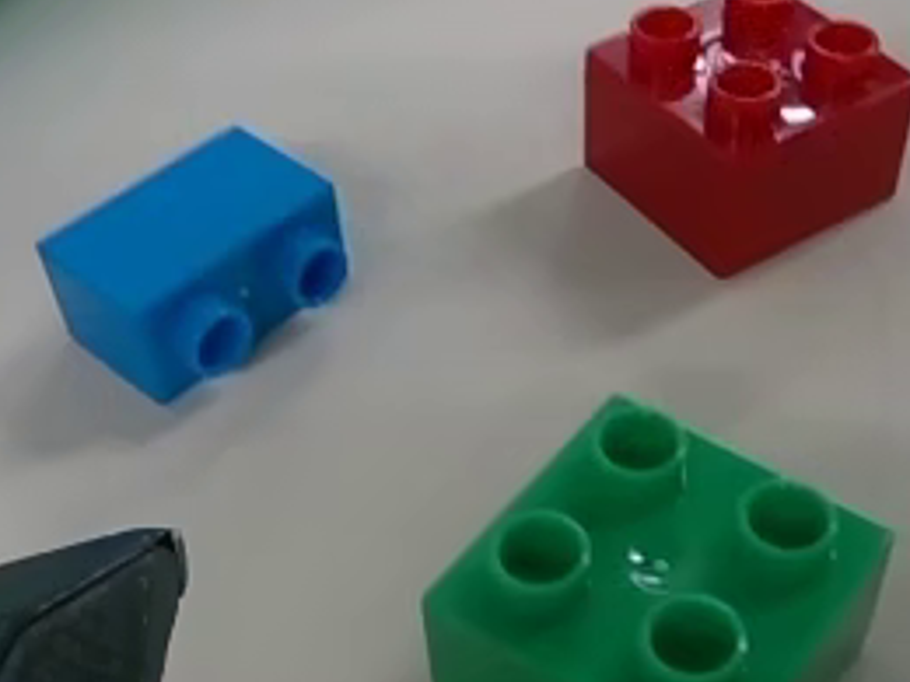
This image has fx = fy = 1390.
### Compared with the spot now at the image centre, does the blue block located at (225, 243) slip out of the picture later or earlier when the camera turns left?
later

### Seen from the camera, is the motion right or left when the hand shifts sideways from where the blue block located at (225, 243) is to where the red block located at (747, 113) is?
right

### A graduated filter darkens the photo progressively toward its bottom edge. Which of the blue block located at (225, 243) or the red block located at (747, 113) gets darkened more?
the blue block

